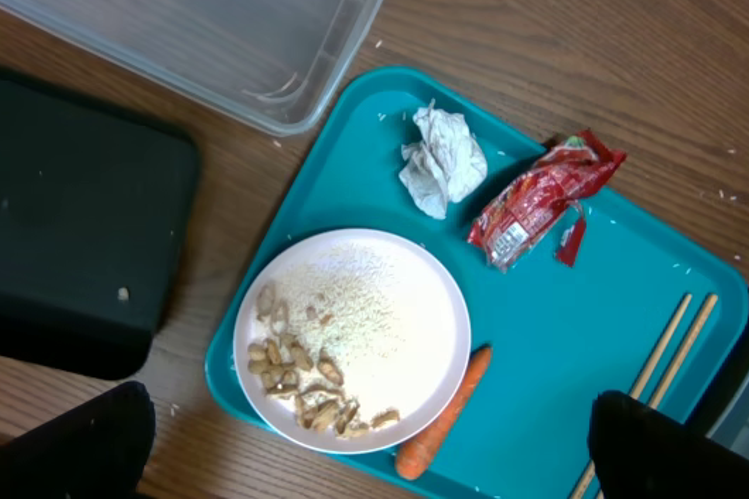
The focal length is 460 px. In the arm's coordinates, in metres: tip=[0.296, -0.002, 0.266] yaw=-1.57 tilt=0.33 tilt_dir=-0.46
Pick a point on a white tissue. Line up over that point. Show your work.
White tissue: pixel (445, 171)
Going straight down, the gripper lands at: (320, 237)
Gap right in the picture ≈ 0.088 m
Gap up in the picture ≈ 0.049 m
Picture right, in the arm's axes = (cos(yaw), sin(yaw)) = (cos(-1.57), sin(-1.57)) = (0.001, -1.000)
Picture up, in the arm's axes = (-sin(yaw), cos(yaw)) = (1.000, 0.001)
Move = gap right × picture right + gap up × picture up = 0.088 × (0.001, -1.000) + 0.049 × (1.000, 0.001) = (0.049, -0.088) m
New position = tip + move = (0.296, -0.002) + (0.049, -0.088) = (0.345, -0.090) m
Length of the move = √(0.049² + (-0.088)²) = 0.101 m
Lined up to begin with (within 0.02 m)? 0.101 ≥ 0.02, so no
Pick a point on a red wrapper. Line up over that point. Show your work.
Red wrapper: pixel (571, 173)
Going straight down, the gripper lands at: (320, 237)
Gap right in the picture ≈ 0.192 m
Gap up in the picture ≈ 0.050 m
Picture right, in the arm's axes = (cos(yaw), sin(yaw)) = (cos(-1.57), sin(-1.57)) = (0.001, -1.000)
Picture up, in the arm's axes = (-sin(yaw), cos(yaw)) = (1.000, 0.001)
Move = gap right × picture right + gap up × picture up = 0.192 × (0.001, -1.000) + 0.050 × (1.000, 0.001) = (0.050, -0.192) m
New position = tip + move = (0.296, -0.002) + (0.050, -0.192) = (0.346, -0.194) m
Length of the move = √(0.050² + (-0.192)²) = 0.198 m
Lined up to begin with (within 0.02 m)? 0.198 ≥ 0.02, so no
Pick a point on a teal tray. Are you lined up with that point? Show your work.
Teal tray: pixel (571, 323)
Going straight down, the gripper lands at: (320, 237)
Gap right in the picture ≈ 0.219 m
Gap up in the picture ≈ -0.080 m
Picture right, in the arm's axes = (cos(yaw), sin(yaw)) = (cos(-1.57), sin(-1.57)) = (0.001, -1.000)
Picture up, in the arm's axes = (-sin(yaw), cos(yaw)) = (1.000, 0.001)
Move = gap right × picture right + gap up × picture up = 0.219 × (0.001, -1.000) + (-0.080) × (1.000, 0.001) = (-0.080, -0.219) m
New position = tip + move = (0.296, -0.002) + (-0.080, -0.219) = (0.216, -0.221) m
Length of the move = √((-0.080)² + (-0.219)²) = 0.233 m
Lined up (within 0.02 m)? 0.233 ≥ 0.02, so no
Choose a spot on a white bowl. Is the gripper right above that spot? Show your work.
White bowl: pixel (438, 300)
Going straight down, the gripper lands at: (320, 237)
Gap right in the picture ≈ 0.095 m
Gap up in the picture ≈ -0.053 m
Picture right, in the arm's axes = (cos(yaw), sin(yaw)) = (cos(-1.57), sin(-1.57)) = (0.001, -1.000)
Picture up, in the arm's axes = (-sin(yaw), cos(yaw)) = (1.000, 0.001)
Move = gap right × picture right + gap up × picture up = 0.095 × (0.001, -1.000) + (-0.053) × (1.000, 0.001) = (-0.053, -0.095) m
New position = tip + move = (0.296, -0.002) + (-0.053, -0.095) = (0.243, -0.097) m
Length of the move = √((-0.053)² + (-0.095)²) = 0.109 m
Lined up (within 0.02 m)? 0.109 ≥ 0.02, so no
